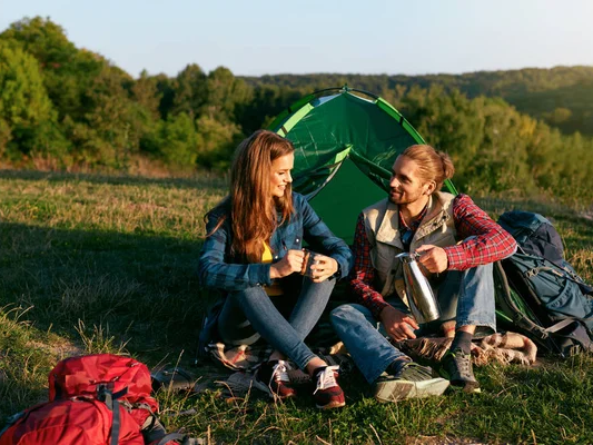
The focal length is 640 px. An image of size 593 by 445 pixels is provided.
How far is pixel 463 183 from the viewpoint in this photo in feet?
112

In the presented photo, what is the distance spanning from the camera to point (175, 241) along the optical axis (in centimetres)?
754

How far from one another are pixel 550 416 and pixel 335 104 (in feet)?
13.4

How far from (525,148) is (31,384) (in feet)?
137

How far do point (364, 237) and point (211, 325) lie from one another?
1.21 metres

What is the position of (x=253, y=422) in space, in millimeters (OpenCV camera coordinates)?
(-238, 1093, 3488)

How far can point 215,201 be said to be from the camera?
10506mm

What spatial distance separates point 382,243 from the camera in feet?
14.4

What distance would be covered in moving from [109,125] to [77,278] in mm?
38025

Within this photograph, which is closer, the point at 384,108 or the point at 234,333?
the point at 234,333

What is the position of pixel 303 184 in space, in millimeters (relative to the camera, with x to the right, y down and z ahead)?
(63, -366, 6092)

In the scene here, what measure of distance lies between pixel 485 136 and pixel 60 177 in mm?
32443

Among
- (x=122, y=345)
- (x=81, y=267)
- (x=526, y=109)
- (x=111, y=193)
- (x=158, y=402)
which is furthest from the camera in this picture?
(x=526, y=109)

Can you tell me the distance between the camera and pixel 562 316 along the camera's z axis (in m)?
4.47

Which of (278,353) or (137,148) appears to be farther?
(137,148)

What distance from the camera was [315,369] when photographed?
3628 millimetres

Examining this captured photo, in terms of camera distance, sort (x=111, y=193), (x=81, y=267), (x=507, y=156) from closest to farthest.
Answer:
(x=81, y=267) < (x=111, y=193) < (x=507, y=156)

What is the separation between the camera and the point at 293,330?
3836 mm

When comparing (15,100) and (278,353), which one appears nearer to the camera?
(278,353)

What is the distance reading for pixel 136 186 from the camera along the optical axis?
39.2 ft

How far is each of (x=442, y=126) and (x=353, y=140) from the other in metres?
35.8

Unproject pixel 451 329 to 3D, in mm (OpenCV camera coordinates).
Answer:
(1034, 718, 4291)

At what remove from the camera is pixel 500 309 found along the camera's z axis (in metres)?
4.76
